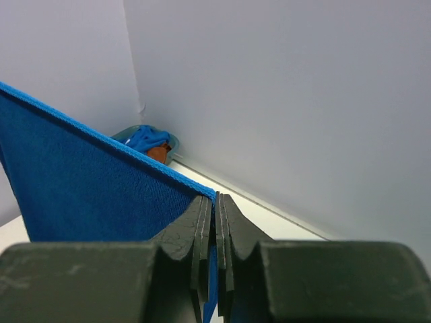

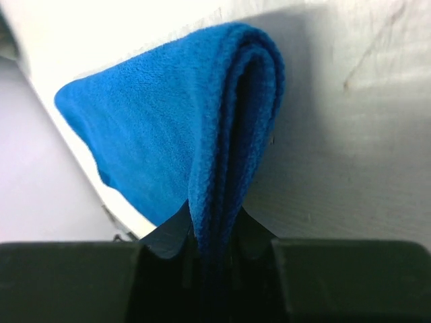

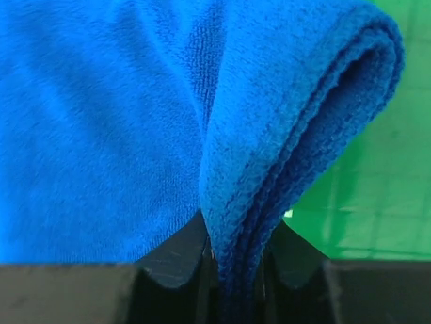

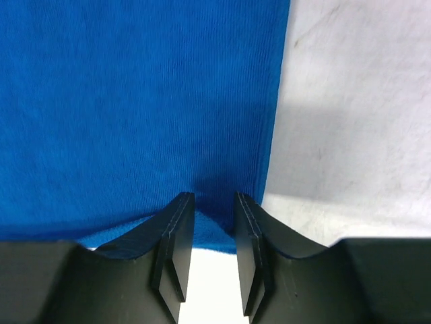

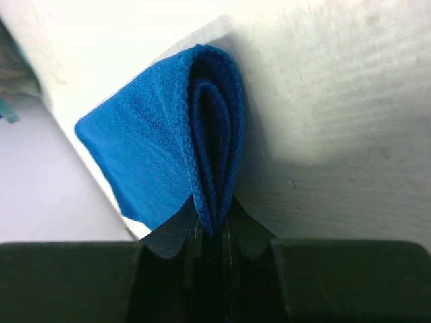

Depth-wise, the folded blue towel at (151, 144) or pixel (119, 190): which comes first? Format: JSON {"answer": "folded blue towel at (151, 144)"}
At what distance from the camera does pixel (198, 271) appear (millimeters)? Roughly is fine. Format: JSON {"answer_mm": 69}
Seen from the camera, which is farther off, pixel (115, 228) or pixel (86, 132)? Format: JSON {"answer": "pixel (115, 228)"}
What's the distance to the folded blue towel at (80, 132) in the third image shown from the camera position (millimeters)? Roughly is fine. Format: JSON {"answer_mm": 160}
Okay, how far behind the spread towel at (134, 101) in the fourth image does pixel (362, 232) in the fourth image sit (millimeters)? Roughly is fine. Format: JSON {"answer_mm": 22}
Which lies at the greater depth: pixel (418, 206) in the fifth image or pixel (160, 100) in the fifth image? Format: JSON {"answer": "pixel (160, 100) in the fifth image"}
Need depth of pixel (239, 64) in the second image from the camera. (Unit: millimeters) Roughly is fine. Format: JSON {"answer_mm": 73}
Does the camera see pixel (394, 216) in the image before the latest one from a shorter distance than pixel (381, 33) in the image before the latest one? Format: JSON {"answer": false}
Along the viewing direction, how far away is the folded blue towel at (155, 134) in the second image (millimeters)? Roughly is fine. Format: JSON {"answer_mm": 150}
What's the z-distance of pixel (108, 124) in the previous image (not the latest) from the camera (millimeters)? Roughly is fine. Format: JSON {"answer_mm": 149}
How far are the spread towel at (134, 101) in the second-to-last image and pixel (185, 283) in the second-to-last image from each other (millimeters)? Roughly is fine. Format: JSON {"answer_mm": 93}
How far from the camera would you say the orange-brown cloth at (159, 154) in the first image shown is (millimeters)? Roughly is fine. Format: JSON {"answer_mm": 928}
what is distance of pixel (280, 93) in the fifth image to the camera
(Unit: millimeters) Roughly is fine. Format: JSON {"answer_mm": 83}
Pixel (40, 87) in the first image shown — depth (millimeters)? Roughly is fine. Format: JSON {"answer_mm": 747}
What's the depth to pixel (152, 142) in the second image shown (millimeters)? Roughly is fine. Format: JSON {"answer_mm": 159}
